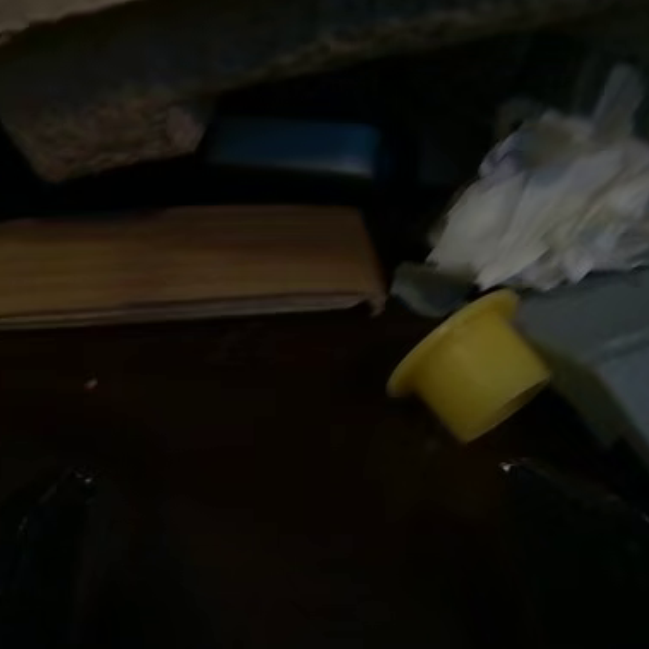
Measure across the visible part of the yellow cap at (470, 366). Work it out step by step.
True size ≈ 2.4 cm
Endpoints: (437, 327), (511, 415)
Apparent size = √((511 - 437)² + (415 - 327)²) = 115 px
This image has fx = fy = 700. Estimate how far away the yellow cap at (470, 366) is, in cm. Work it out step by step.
Distance from the camera = focal length · true size / apparent size = 700 · 2.4 / 115 = 14.6 cm
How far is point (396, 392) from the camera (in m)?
0.16
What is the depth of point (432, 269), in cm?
17.7
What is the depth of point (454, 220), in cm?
16.7
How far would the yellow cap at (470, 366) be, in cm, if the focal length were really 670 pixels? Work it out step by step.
Distance from the camera = focal length · true size / apparent size = 670 · 2.4 / 115 = 14.0 cm
